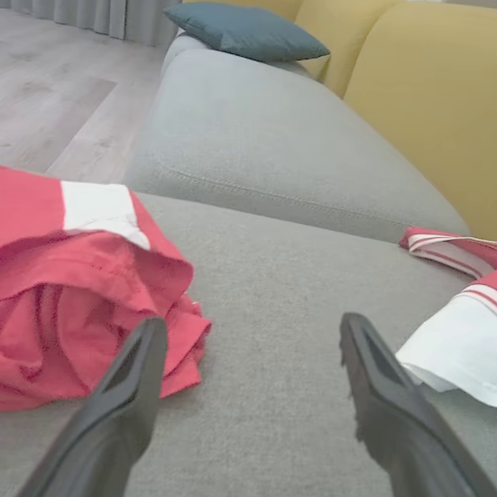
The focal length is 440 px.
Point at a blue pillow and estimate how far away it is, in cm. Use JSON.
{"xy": [240, 31], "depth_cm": 149.9}
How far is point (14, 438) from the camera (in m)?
0.19
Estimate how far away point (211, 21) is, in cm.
151.8
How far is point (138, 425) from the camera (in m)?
0.08
